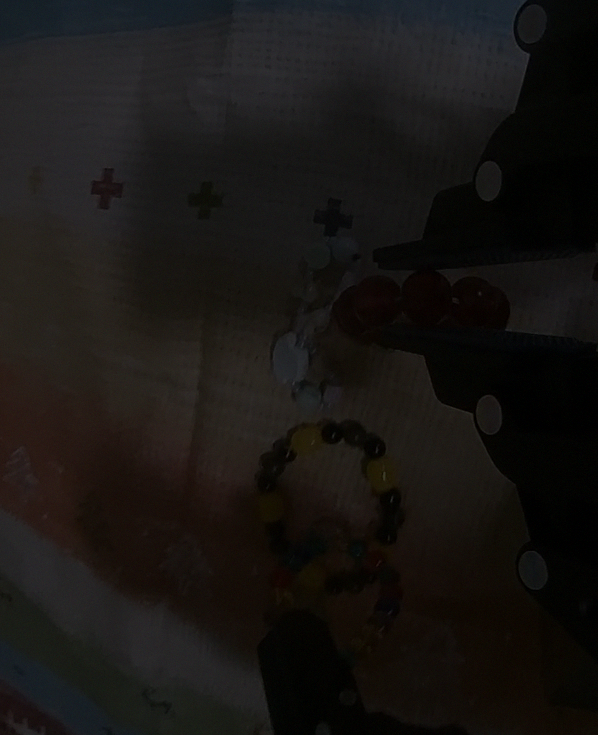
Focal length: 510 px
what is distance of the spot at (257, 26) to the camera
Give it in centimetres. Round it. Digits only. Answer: 18
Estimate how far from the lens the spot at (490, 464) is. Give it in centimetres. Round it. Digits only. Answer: 19
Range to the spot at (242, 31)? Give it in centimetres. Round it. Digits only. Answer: 18
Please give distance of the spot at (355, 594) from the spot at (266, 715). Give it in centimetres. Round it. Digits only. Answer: 13
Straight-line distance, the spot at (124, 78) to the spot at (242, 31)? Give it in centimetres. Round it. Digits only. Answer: 7
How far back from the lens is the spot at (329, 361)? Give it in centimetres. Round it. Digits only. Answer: 21
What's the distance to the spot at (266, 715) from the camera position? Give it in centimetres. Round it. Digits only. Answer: 27
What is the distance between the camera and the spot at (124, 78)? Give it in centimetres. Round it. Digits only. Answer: 20
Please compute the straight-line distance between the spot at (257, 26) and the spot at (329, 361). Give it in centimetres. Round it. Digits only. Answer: 14
